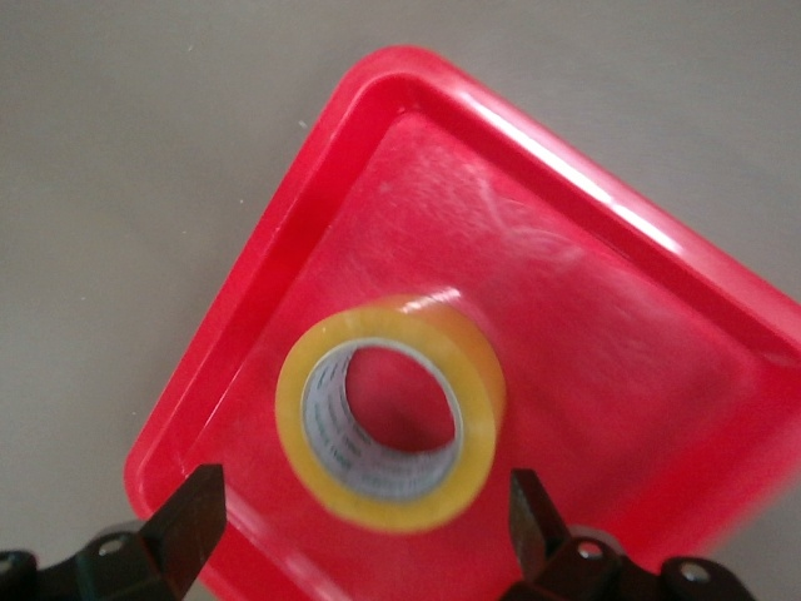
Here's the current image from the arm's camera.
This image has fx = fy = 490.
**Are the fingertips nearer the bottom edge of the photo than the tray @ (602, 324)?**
yep

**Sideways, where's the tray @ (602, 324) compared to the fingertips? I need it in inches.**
4.3 in right

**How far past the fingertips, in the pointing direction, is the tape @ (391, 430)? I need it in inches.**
4.7 in

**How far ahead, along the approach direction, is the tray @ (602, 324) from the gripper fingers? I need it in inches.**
3.2 in

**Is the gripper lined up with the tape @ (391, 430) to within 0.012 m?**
nope

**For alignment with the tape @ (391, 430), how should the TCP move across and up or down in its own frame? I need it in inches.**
0.2 in right and 1.2 in down

